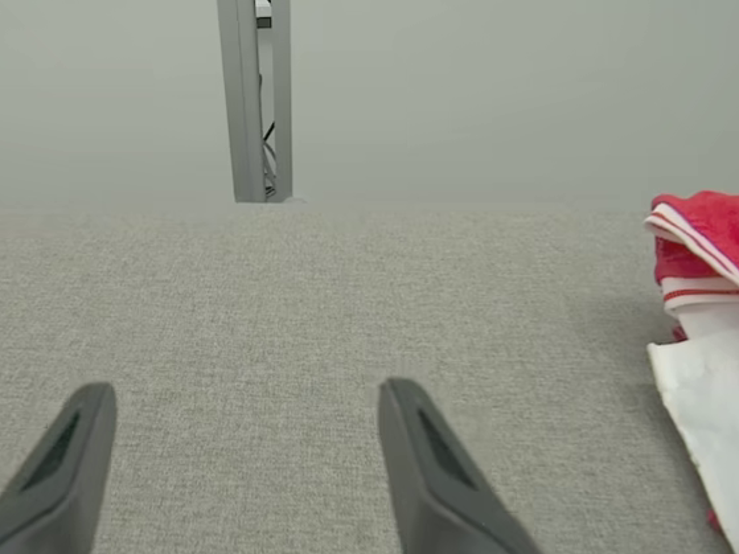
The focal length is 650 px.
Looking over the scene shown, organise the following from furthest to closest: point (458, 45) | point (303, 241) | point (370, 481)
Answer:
point (458, 45) > point (303, 241) > point (370, 481)

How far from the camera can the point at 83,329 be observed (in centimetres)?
27.3

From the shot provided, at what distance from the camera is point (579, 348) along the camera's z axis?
0.947ft

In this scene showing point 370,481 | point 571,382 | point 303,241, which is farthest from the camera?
point 303,241

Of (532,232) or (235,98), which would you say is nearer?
(532,232)

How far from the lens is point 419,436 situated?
9.5 cm

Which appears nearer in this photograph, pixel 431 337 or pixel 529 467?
pixel 529 467

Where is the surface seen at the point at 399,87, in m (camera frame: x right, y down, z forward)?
(0.026, -0.187, 0.688)

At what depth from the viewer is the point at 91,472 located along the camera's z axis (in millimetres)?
81

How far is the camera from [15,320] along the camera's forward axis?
275mm

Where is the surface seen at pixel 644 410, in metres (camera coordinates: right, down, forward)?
(0.099, 0.050, 0.258)

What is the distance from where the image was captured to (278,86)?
0.68 metres

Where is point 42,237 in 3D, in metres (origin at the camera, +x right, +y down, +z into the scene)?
(-0.190, -0.025, 0.358)

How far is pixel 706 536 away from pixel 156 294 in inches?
9.23

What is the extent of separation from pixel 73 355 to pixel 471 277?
0.19 meters

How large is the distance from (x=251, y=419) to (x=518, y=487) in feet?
0.30

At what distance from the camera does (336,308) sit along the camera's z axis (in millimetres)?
302

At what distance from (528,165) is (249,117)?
0.29 m

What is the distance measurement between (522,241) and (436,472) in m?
0.31

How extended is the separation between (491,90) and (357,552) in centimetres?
57.4

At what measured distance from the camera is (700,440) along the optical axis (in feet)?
0.75

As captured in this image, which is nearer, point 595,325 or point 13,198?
point 595,325

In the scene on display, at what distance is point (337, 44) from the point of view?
2.182 ft
